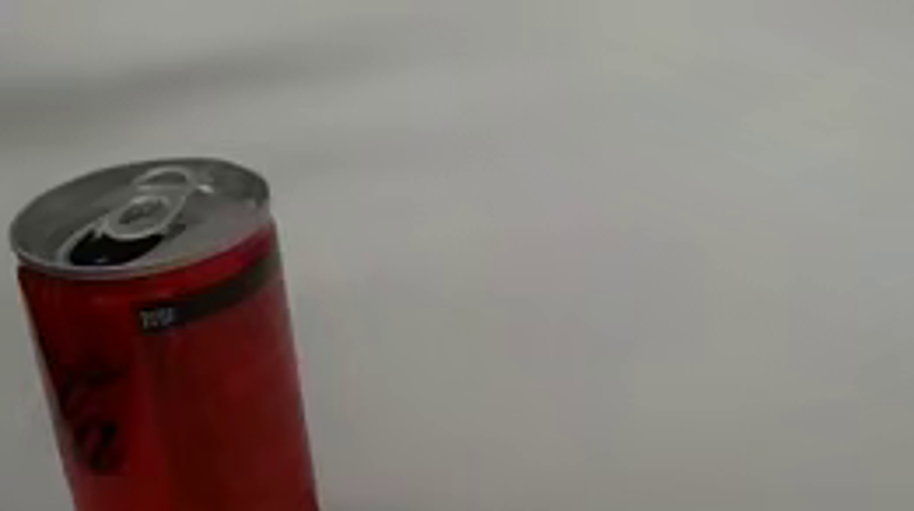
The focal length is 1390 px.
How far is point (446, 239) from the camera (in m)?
0.483
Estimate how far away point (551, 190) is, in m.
0.511
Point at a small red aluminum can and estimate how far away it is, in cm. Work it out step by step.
Position in the image: (162, 327)
Endpoints: (62, 440), (299, 393)
Size in the image = √((299 - 62)² + (440 - 393)²) = 242 px
Actual size ≈ 4.9 cm
Distance = focal length · actual size / size in the image = 1390 · 4.9 / 242 = 28.1 cm
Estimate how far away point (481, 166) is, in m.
0.539
